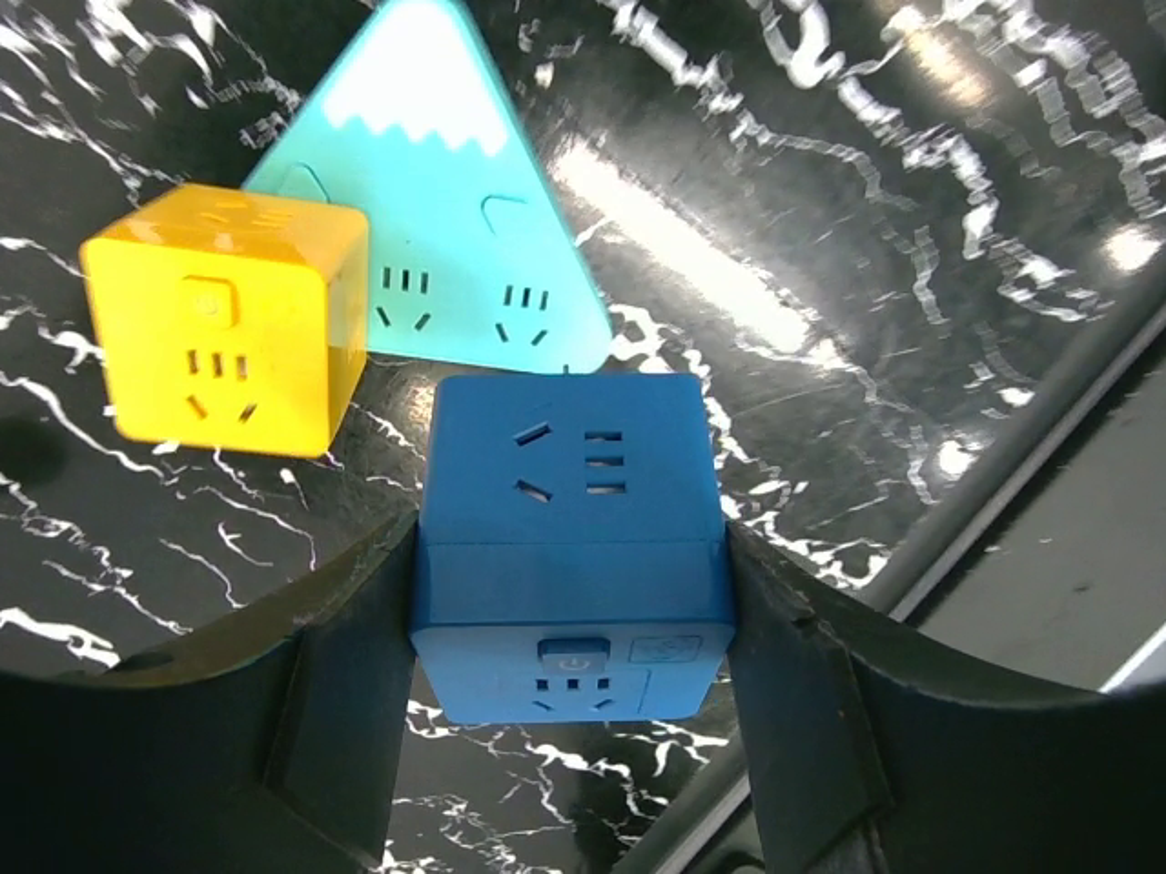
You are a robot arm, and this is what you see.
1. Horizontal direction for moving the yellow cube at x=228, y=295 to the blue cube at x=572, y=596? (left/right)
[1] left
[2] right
2
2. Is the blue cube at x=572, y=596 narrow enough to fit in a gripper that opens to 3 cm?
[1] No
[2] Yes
1
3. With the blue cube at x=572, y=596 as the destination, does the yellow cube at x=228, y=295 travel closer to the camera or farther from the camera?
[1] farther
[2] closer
2
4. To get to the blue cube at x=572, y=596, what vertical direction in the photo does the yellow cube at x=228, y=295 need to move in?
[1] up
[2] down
2
